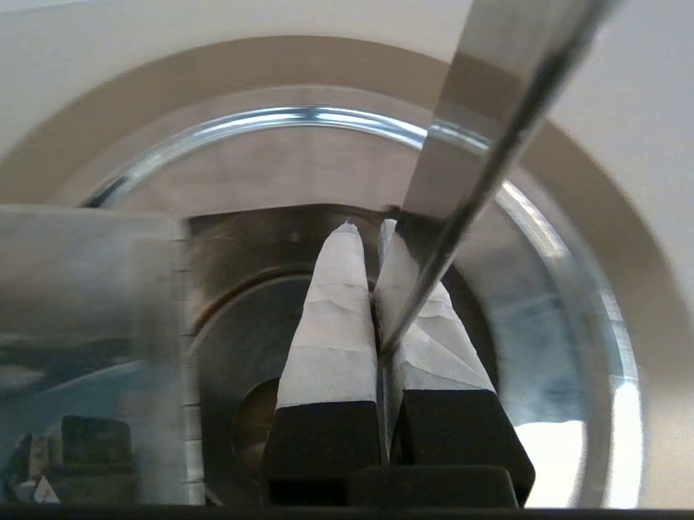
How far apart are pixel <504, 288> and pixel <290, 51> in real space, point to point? 13.8 centimeters
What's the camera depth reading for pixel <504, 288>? 19.2 centimeters
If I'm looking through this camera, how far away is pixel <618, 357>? 18.1 centimeters
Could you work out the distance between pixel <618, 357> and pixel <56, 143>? 23.7 centimeters
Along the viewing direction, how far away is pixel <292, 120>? 19.7 centimeters
